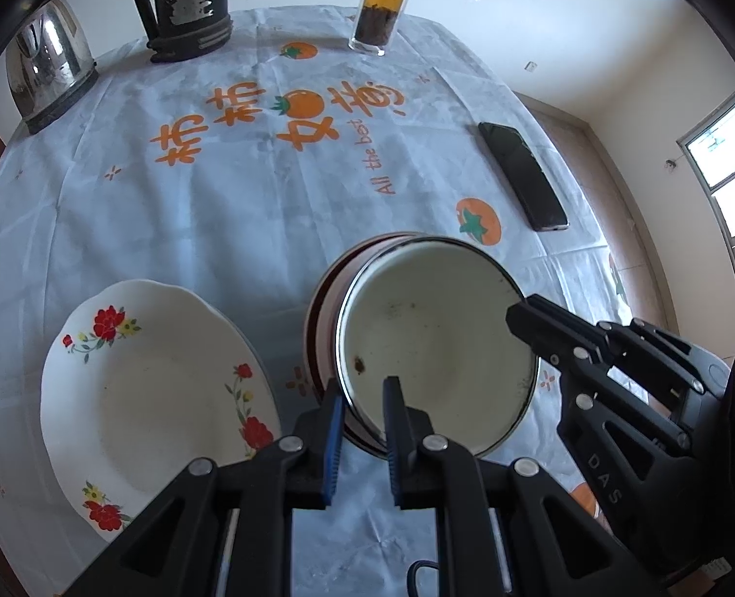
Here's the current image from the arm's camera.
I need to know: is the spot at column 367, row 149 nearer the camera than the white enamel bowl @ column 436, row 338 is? No
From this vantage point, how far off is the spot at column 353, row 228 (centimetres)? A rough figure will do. 23 cm, roughly.
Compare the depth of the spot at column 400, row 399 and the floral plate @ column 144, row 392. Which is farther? The floral plate @ column 144, row 392 is further away.
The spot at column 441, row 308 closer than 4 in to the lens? No
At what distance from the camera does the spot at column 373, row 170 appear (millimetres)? I'd say 256 mm.
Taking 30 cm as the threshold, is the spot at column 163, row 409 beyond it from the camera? No
